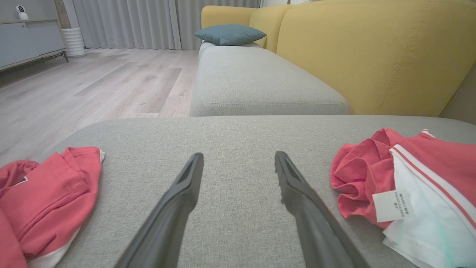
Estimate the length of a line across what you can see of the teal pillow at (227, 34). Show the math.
Actual span ~ 66.4 cm
Opposite edges: (194, 34), (266, 34)
Apparent span = 266 - 194 = 72 px
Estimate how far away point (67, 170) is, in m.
0.207
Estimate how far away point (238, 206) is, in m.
0.205
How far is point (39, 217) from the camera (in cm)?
15.9
